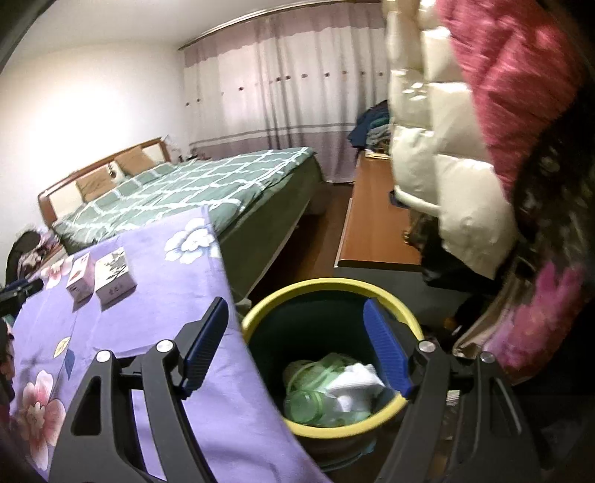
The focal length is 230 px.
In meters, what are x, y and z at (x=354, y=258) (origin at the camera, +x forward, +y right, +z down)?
(0.595, 0.159, 0.040)

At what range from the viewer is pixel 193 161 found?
2.567 m

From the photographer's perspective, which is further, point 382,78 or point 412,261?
point 382,78

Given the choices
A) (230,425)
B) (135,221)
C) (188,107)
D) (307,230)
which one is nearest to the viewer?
(230,425)

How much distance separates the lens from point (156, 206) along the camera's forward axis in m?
1.228

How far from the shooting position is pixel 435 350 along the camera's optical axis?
0.065 meters

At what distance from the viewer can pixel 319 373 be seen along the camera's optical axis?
1.091ft

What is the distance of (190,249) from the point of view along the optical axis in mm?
373

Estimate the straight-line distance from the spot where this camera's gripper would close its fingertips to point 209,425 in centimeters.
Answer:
13.2

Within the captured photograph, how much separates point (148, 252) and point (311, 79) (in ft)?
9.240

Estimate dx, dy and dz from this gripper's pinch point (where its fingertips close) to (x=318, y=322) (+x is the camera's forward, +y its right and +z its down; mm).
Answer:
(231, 38, 95)

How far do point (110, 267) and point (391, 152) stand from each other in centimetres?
53.0

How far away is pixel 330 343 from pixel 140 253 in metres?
0.403

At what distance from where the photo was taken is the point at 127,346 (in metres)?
0.199

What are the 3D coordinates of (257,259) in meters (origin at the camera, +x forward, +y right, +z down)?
(1.096, -0.180, 0.081)

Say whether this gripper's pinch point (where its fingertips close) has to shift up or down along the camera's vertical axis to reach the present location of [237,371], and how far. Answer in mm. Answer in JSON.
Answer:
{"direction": "down", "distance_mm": 81}

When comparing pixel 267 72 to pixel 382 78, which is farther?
pixel 267 72

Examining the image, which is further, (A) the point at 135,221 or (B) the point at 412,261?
(A) the point at 135,221

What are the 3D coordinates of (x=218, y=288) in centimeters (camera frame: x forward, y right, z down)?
(28.7, -10.1, 6.0)

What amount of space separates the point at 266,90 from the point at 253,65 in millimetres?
447

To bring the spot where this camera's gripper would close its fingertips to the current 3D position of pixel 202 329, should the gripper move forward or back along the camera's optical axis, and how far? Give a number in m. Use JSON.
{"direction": "back", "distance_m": 0.046}

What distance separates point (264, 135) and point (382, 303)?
2987mm

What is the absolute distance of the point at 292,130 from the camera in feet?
8.814

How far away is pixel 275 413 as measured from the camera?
5.83 inches

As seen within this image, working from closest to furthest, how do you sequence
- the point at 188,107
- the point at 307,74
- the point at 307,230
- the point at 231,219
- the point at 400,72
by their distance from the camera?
1. the point at 400,72
2. the point at 231,219
3. the point at 307,230
4. the point at 307,74
5. the point at 188,107

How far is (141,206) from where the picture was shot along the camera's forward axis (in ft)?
4.271

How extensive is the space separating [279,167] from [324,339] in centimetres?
133.8
